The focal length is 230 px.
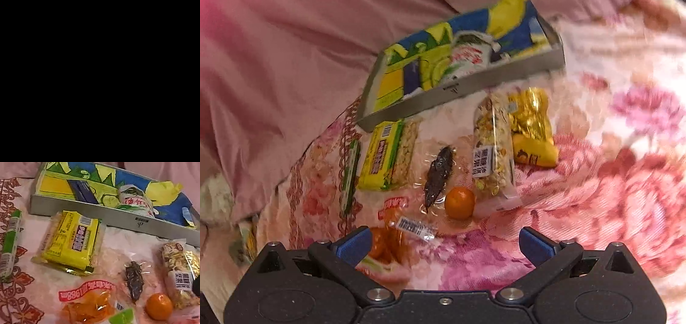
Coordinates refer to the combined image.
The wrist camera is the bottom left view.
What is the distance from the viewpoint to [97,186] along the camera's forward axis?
521 millimetres

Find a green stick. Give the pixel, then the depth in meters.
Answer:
(10, 245), 0.266 meters

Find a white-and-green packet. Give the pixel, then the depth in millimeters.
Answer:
(134, 201), 444 millimeters

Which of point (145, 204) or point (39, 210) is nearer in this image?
point (39, 210)

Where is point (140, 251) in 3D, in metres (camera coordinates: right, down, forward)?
(0.066, 0.012, 0.364)

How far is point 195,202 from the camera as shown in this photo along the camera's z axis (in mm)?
613

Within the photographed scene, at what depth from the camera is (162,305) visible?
0.847ft

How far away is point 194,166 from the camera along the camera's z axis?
0.62m

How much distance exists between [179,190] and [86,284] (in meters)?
0.46

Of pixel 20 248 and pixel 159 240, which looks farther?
pixel 159 240

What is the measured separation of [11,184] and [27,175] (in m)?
0.07

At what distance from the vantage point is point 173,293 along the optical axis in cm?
27.8

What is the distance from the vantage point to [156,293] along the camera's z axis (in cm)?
27.3

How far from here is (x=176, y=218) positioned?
0.51m

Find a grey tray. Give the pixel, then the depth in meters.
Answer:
[108,217], 0.375 meters

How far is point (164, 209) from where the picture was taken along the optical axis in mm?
534

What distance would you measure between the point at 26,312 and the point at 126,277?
0.451 ft

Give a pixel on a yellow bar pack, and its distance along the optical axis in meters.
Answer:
(72, 241), 0.278 meters

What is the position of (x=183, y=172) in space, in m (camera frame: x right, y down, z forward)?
(0.246, -0.218, 0.621)

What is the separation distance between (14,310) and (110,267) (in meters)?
0.14

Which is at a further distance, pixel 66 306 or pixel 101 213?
pixel 101 213

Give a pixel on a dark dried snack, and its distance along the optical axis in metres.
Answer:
[134, 279], 0.292 metres

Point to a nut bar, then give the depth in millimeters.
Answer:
(181, 273), 296 millimeters
